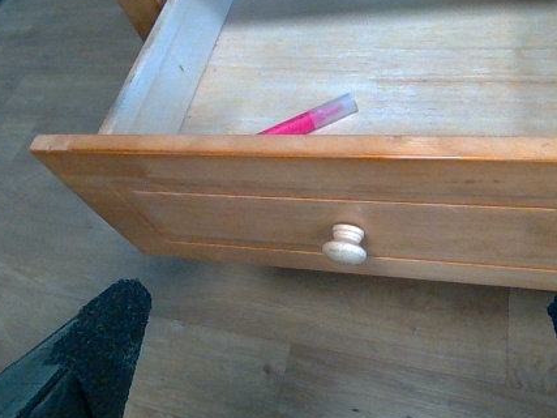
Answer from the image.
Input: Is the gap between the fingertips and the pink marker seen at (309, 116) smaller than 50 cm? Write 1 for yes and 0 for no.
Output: 1
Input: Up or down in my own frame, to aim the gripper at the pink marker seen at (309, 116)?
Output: down
